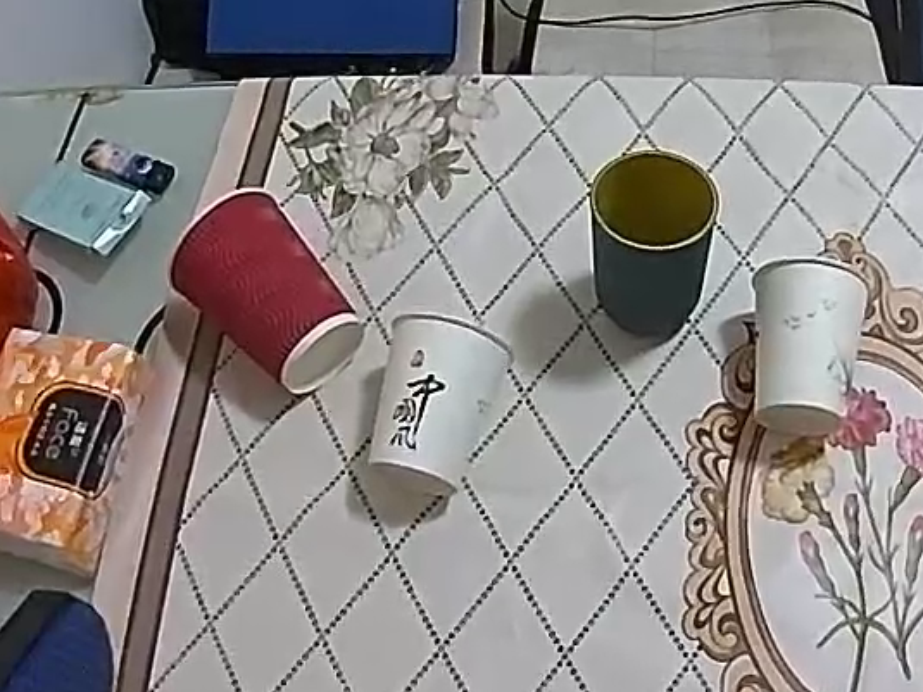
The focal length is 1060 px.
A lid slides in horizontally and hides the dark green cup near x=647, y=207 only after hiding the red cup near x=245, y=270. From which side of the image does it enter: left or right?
left

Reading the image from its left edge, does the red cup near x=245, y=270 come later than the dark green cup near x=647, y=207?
no

